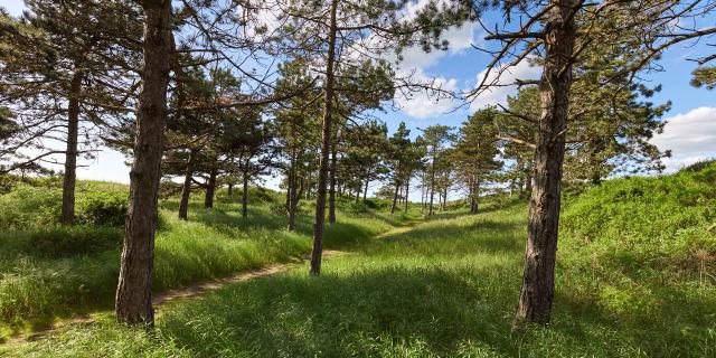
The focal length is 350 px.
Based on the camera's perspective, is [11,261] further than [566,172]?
No

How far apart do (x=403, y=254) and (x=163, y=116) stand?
30.1ft

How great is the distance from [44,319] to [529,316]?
8.51m

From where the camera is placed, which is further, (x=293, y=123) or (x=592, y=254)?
(x=592, y=254)

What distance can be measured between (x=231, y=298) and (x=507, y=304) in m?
4.94

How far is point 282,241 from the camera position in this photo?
47.0 feet

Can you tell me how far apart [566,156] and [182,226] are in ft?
54.4

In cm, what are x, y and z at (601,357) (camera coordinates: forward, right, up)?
(397, 277, -203)

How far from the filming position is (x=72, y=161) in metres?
10.7

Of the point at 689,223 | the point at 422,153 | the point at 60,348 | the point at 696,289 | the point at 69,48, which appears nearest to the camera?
the point at 60,348

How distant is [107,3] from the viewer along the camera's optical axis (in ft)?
18.2

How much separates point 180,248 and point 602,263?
36.3 ft

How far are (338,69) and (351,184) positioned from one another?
25.9 m

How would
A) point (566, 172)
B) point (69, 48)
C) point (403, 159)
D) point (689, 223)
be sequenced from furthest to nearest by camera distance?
point (403, 159)
point (566, 172)
point (689, 223)
point (69, 48)

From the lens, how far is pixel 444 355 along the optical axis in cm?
424

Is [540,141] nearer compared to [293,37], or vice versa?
[540,141]

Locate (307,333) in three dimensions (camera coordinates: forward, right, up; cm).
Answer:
(462, -68, -206)

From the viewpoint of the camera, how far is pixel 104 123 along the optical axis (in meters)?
9.88

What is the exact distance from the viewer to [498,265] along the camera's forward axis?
8.32m

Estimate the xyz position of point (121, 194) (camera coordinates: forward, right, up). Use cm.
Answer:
(1429, -971, -62)

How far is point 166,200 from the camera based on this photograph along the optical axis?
24.4 meters

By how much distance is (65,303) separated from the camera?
701 cm

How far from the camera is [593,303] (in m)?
5.96
